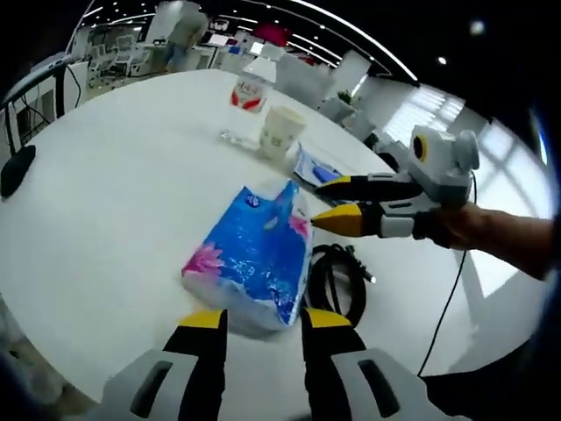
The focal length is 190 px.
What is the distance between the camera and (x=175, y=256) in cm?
15.5

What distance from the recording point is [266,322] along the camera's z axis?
140 millimetres

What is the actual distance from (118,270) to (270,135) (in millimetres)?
290

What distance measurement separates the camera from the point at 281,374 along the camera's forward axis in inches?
4.99

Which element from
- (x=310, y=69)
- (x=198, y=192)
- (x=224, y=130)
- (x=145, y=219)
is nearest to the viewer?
(x=145, y=219)

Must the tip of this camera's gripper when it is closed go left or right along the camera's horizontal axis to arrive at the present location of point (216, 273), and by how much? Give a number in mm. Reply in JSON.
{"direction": "left", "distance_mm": 42}

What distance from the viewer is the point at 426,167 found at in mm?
146

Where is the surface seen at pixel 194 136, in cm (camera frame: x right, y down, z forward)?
(-13.1, -14.0, 26.4)

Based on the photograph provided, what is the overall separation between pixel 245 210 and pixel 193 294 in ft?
0.33

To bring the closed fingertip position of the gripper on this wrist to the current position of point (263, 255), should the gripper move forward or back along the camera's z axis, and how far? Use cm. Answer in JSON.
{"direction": "forward", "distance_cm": 3.6}

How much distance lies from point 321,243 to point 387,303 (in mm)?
149

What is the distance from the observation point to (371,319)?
199mm

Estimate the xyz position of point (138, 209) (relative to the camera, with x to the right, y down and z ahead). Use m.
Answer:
(-0.147, -0.013, 0.162)

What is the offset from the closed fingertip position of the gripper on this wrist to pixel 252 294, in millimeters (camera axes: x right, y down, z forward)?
(-14, 5, 9)

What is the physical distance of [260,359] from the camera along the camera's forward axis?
131 mm

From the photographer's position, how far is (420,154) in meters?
0.15

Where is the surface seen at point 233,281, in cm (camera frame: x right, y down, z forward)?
(-3.1, 4.5, 13.5)

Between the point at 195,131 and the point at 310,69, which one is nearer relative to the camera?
the point at 195,131

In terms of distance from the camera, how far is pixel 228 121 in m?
0.33

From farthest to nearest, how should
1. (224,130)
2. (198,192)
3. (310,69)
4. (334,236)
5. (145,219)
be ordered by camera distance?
(310,69) > (224,130) > (334,236) > (198,192) > (145,219)

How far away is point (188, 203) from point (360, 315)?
24.0cm

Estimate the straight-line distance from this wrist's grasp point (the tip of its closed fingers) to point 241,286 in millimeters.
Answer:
24

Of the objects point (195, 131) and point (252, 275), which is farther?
point (195, 131)

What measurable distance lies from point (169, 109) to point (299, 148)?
0.29 meters

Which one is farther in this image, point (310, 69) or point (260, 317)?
point (310, 69)

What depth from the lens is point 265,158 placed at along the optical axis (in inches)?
11.75

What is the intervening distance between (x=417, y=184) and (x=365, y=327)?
0.618 ft
